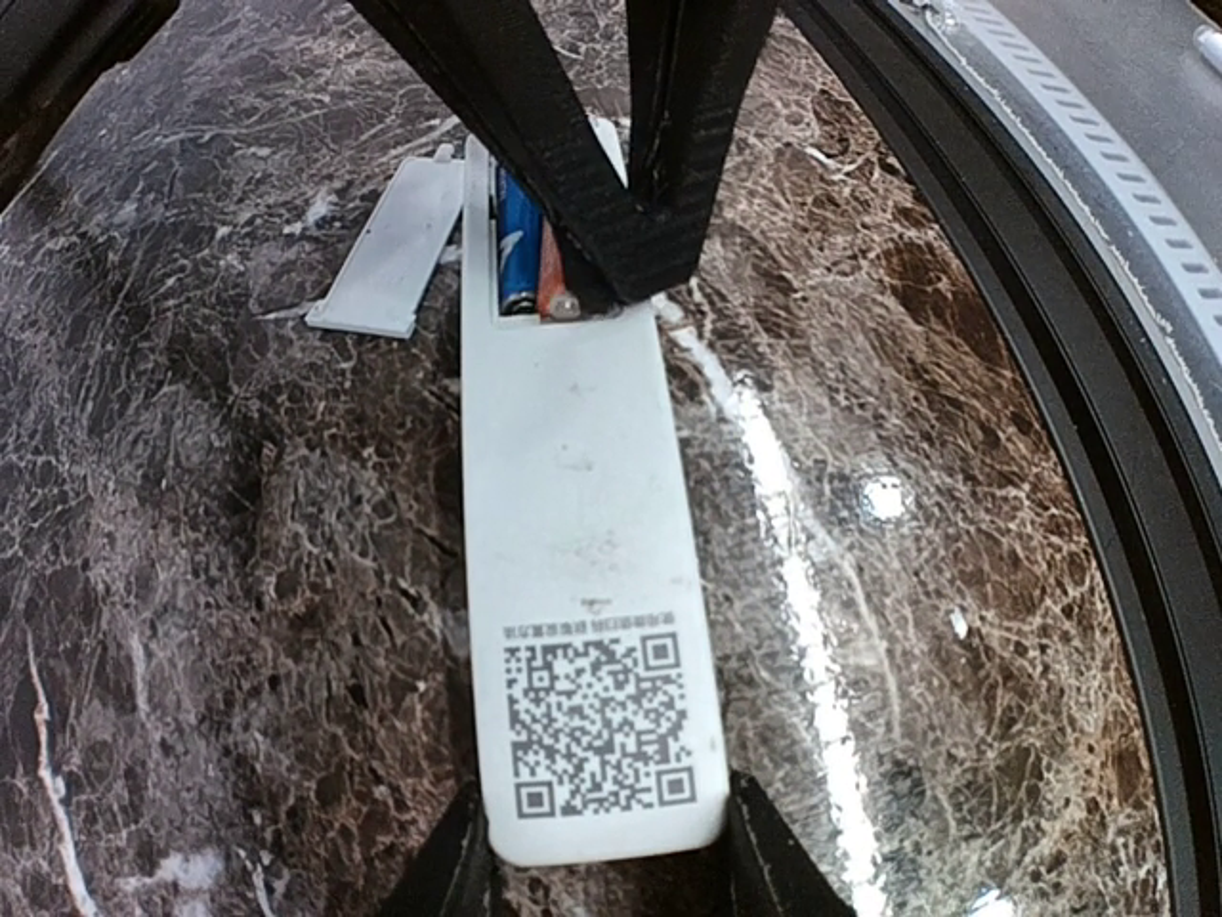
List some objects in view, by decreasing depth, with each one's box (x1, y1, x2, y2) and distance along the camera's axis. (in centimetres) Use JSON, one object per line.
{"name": "blue battery", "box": [496, 168, 542, 315], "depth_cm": 12.6}
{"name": "orange battery", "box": [537, 220, 580, 321], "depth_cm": 11.6}

